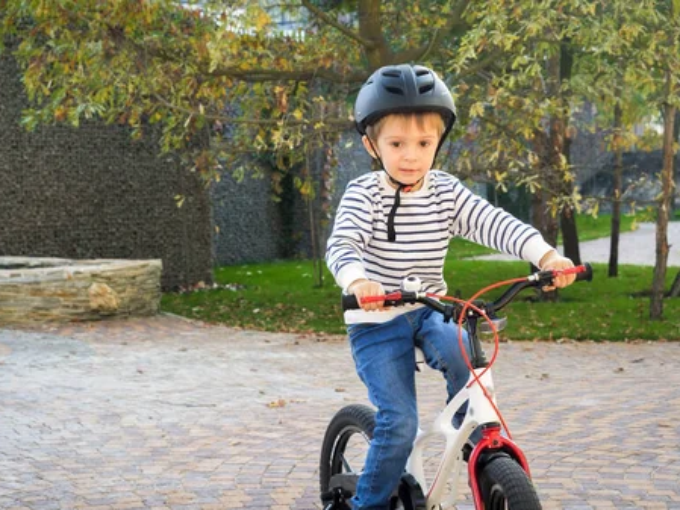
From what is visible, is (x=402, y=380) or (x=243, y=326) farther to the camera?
(x=243, y=326)

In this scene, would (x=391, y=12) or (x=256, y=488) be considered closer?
(x=256, y=488)

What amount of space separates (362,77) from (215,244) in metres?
9.55

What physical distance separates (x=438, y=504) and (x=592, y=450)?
278 cm

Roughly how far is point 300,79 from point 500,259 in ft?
36.9

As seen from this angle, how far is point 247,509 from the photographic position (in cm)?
528

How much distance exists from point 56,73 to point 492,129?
4774 millimetres

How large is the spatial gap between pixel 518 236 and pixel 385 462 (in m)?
0.86

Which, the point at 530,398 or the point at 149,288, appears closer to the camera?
the point at 530,398

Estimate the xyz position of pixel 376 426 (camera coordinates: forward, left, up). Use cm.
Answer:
(401, -12, -57)

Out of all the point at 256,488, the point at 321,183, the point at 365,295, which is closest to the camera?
the point at 365,295

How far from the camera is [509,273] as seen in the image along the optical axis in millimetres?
19659

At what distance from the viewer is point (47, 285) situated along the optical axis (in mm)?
12698

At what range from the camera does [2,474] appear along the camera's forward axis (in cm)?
606

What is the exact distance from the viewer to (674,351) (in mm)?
10920

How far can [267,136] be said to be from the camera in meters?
14.5

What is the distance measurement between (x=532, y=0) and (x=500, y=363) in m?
3.35

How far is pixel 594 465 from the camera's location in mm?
6113

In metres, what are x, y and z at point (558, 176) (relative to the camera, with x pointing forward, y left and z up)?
(13.37, -2.41, 0.87)

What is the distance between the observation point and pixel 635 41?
42.1 ft

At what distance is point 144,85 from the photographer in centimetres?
1248

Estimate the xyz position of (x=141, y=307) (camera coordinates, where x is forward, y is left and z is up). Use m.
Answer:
(13.57, 2.24, -0.60)

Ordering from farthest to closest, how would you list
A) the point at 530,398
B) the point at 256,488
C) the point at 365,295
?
the point at 530,398, the point at 256,488, the point at 365,295
